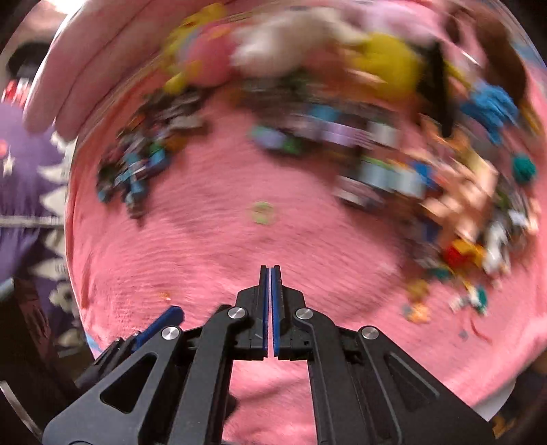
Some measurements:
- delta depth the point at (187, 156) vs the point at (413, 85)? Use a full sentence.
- Depth-wise, the point at (187, 156) exceeds the point at (413, 85) by 117mm.
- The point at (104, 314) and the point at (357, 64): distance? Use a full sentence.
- The point at (357, 64) lies at a distance from the point at (104, 314) of about 576mm.
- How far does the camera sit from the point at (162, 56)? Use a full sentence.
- The point at (162, 56) sits 312mm from the camera.
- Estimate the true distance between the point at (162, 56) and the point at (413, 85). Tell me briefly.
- Straight-line distance, the point at (162, 56) to the point at (413, 85): 470mm.
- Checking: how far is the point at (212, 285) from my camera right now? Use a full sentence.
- From the look of it, the point at (212, 285) is 239mm from the camera.
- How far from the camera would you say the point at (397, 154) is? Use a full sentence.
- From the look of it, the point at (397, 154) is 176mm from the camera.
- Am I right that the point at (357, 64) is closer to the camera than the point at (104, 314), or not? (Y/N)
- Y
